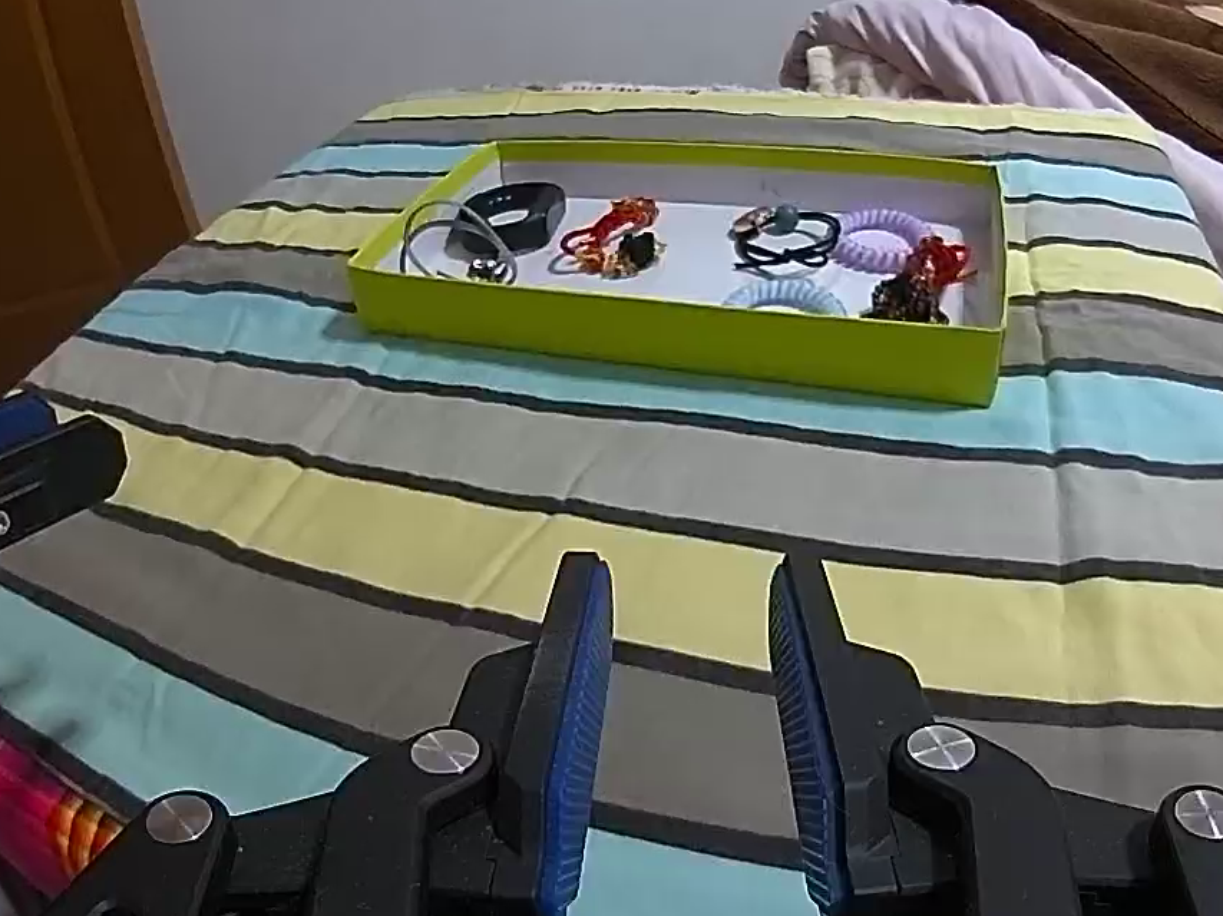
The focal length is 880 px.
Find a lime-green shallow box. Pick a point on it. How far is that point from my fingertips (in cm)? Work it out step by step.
Where the fingertips would meet: pixel (689, 603), depth: about 12.9 cm
Lime-green shallow box: pixel (661, 320), depth: about 33.5 cm
Forward = object depth - fingertip depth = 33.5 - 12.9 = 20.6 cm
Right of the fingertips: about -0.9 cm
Down from the fingertips: about -5.2 cm
Total distance = sqrt(forward^2 + right^2 + down^2) = sqrt(20.6^2 + (-0.9)^2 + (-5.2)^2) = 21.3 cm
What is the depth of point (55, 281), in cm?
110.6
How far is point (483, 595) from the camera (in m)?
0.260
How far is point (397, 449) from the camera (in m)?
0.323
